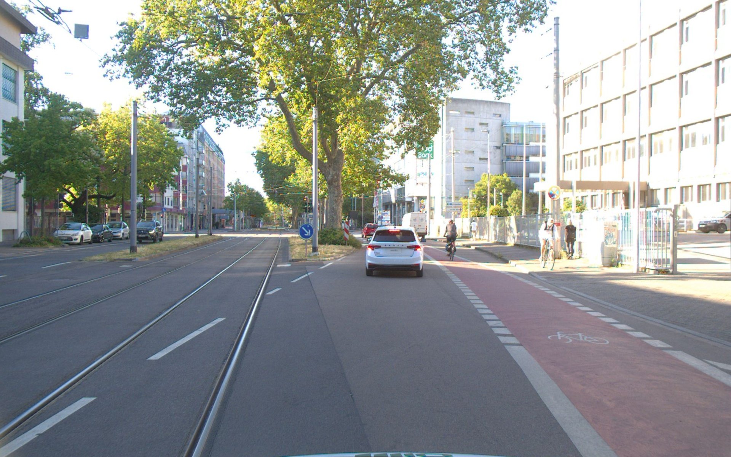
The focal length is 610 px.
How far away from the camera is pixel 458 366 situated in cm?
667

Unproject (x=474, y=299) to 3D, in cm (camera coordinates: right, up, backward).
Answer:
(217, -149, -1299)

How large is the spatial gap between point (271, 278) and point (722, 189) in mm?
47666

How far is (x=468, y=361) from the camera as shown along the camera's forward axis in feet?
23.2

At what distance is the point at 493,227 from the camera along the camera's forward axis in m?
50.2

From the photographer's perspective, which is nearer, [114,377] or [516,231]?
[114,377]

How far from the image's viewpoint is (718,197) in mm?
51755

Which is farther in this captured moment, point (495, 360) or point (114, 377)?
point (495, 360)

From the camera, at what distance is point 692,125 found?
56.5 m

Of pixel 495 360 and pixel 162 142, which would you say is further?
pixel 162 142

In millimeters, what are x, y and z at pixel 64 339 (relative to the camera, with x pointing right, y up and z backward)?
(-4100, -1462, -8216)

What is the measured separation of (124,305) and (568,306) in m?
8.44

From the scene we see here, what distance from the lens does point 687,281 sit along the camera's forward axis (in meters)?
16.5

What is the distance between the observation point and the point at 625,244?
21.4 meters

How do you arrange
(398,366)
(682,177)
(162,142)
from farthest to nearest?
(162,142) → (682,177) → (398,366)

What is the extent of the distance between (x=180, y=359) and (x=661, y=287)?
12641mm

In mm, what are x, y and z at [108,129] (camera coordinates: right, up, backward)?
(-26007, 8960, -60831)

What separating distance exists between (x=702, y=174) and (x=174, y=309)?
53.5 metres

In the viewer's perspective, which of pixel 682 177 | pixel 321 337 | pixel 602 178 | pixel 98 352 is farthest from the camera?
pixel 602 178

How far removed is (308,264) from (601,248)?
35.0 feet

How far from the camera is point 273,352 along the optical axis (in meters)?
7.42

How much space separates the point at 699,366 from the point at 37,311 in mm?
10247

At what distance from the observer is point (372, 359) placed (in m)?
7.12
